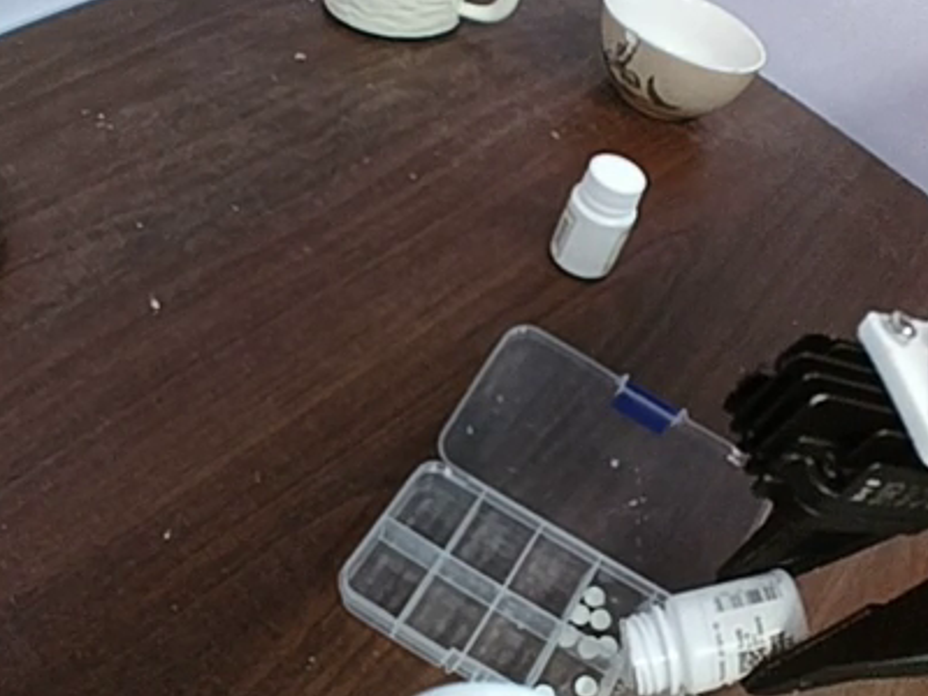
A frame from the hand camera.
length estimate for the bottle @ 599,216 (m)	0.065
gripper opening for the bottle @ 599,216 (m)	0.031
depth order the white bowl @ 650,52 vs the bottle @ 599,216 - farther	white bowl
